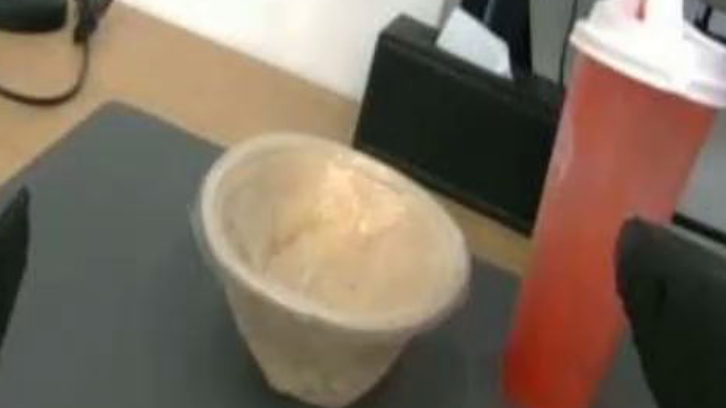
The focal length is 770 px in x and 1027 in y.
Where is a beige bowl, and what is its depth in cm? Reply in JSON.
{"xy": [331, 273], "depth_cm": 48.4}
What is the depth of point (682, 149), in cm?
40.3
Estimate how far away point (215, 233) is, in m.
0.375
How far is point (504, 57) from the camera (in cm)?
76.6
